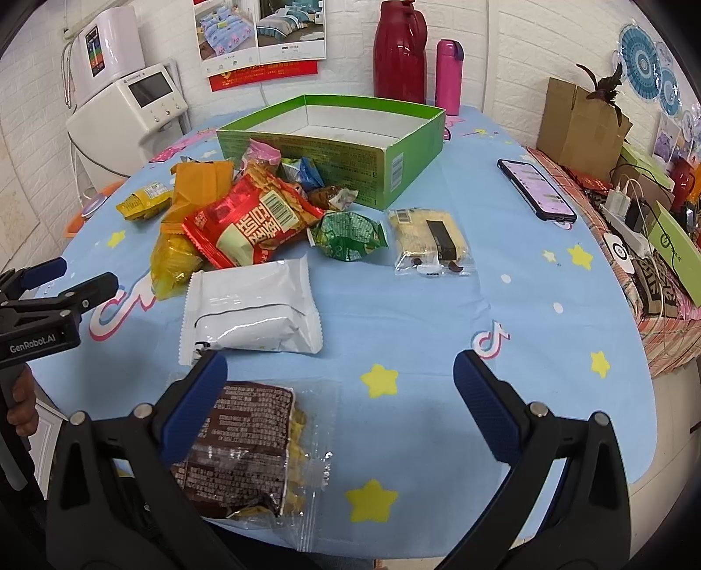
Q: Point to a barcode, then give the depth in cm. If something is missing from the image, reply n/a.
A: (279, 210), 20.8 centimeters
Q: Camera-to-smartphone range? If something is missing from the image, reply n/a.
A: I'd estimate 27.6 centimeters.
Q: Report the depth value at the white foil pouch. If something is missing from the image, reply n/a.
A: 15.9 centimeters or so.
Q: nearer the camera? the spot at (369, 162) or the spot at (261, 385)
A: I'd say the spot at (261, 385).
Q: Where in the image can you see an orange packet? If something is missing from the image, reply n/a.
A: (200, 182)
